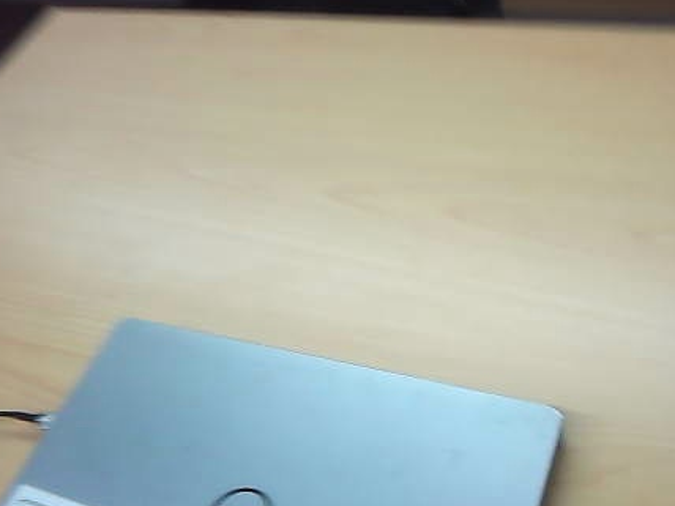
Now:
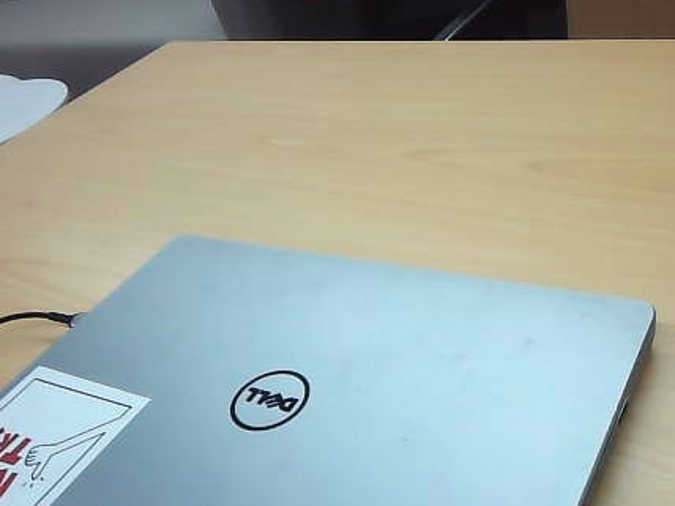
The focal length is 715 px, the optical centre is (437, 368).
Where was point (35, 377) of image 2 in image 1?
[21, 498]
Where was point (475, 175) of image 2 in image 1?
[399, 224]
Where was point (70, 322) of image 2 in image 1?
[37, 422]
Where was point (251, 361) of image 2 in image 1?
[215, 477]
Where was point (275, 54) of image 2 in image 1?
[177, 35]
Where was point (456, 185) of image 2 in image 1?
[382, 237]
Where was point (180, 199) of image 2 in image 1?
[112, 251]
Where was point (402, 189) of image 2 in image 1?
[331, 242]
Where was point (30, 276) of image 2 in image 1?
out of view
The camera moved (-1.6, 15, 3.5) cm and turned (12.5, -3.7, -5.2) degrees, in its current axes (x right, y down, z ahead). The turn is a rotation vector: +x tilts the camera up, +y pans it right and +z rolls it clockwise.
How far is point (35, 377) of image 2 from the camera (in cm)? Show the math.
Match in image 1: (21, 498)
Lens distortion: small
Without the rotation = (21, 498) rotated by (-12.5, 3.7, 5.2) degrees = (41, 622)
Shift in y = 622 − 377 = 245 px
Pixels from centre = 622 − 368 = 254 px
Depth = (focal length × move down − pixels from centre × move ahead) ÷ shift = (715 × 15 − 254 × 3.5) ÷ 245 = (10725 − 889) ÷ 245 = 9836 ÷ 245 = 40.1 cm
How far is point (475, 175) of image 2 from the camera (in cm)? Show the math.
Match in image 1: (399, 224)
Lens distortion: small
Without the rotation = (399, 224) rotated by (-12.5, 3.7, 5.2) degrees = (452, 381)
Shift in y = 381 − 175 = 206 px
Pixels from centre = 381 − 368 = 13 px
Depth = (focal length × move down − pixels from centre × move ahead) ÷ shift = (715 × 15 − 13 × 3.5) ÷ 206 = (10725 − 45.5) ÷ 206 = 10679.5 ÷ 206 = 51.8 cm
